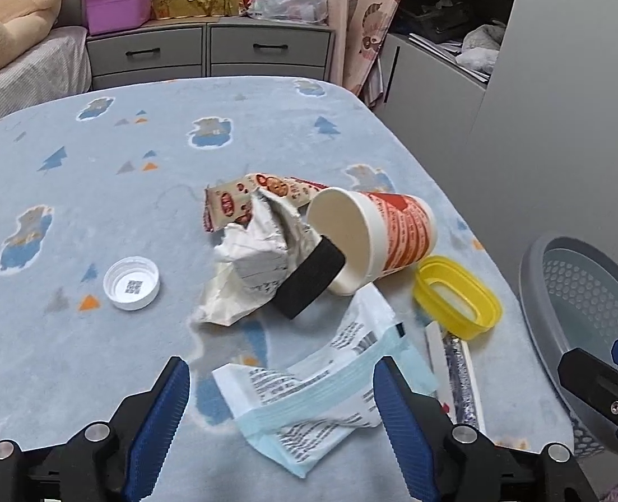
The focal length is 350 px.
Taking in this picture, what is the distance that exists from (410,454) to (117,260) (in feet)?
0.785

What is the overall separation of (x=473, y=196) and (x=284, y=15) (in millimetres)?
955

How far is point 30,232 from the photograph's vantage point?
0.787 feet

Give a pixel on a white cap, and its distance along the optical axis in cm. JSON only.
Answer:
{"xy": [132, 283], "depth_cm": 22.1}

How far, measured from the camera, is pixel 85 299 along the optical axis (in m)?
0.205

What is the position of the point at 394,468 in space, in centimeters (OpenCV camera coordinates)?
(5.1, 12.0, 16.1)

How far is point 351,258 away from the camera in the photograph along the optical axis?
0.216 m

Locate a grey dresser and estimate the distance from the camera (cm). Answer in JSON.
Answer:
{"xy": [212, 49], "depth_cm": 108.6}

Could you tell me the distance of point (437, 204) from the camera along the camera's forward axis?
1.156 ft

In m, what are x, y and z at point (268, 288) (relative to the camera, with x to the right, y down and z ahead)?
(-0.023, 0.021, 0.194)

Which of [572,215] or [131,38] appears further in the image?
[131,38]

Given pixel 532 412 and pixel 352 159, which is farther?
pixel 352 159

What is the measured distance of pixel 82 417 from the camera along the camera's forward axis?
0.489ft

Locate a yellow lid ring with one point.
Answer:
(456, 304)

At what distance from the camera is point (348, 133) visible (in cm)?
43.6

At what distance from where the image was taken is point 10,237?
0.231 meters

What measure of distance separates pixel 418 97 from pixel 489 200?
47.3 centimetres

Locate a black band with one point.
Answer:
[310, 284]

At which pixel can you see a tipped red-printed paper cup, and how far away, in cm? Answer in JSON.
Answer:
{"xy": [386, 234], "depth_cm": 21.0}

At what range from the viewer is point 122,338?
19.1 cm

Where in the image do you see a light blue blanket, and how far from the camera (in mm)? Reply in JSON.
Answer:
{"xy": [55, 352], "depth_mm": 172}

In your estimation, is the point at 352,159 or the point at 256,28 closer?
the point at 352,159

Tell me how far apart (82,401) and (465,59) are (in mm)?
1119
